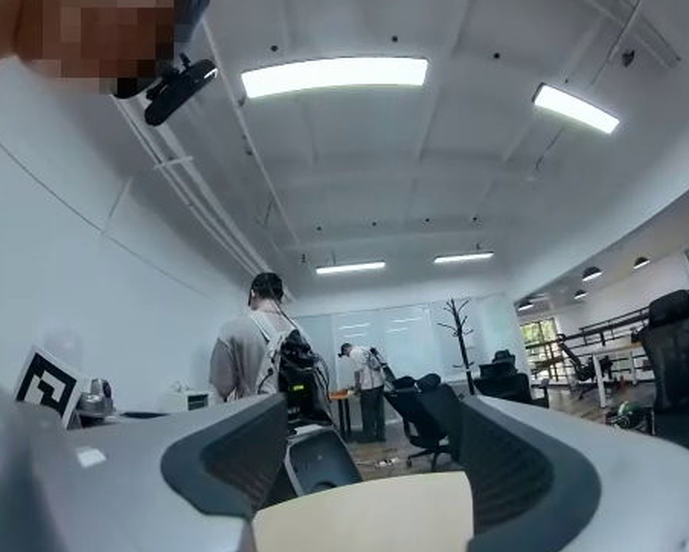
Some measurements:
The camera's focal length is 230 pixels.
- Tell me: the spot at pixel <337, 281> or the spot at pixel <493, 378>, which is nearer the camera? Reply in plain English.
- Out of the spot at pixel <337, 281> and the spot at pixel <493, 378>, closest to the camera is the spot at pixel <493, 378>.
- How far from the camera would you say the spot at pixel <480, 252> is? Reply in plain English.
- From the look of it, the spot at pixel <480, 252> is 3.8 meters from the camera.
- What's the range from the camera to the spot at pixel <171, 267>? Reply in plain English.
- The range from the camera to the spot at pixel <171, 267> is 2.2 meters.
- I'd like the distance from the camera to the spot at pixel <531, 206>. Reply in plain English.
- The z-distance from the camera to the spot at pixel <531, 206> is 3.8 meters.
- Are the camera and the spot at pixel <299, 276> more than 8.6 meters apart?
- no
